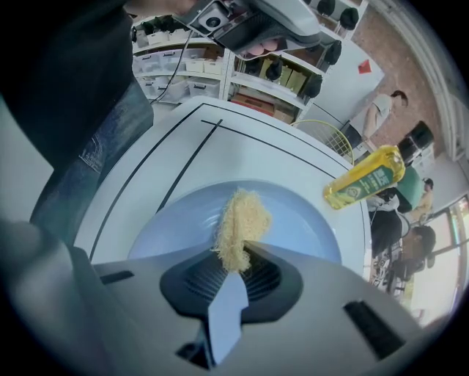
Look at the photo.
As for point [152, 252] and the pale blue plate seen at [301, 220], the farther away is the pale blue plate seen at [301, 220].
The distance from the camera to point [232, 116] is 24.4 cm.
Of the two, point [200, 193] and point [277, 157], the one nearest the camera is point [200, 193].
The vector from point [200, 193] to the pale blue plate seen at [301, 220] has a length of 13.7 cm.
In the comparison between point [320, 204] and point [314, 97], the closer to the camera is point [320, 204].
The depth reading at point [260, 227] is 12.2 cm.
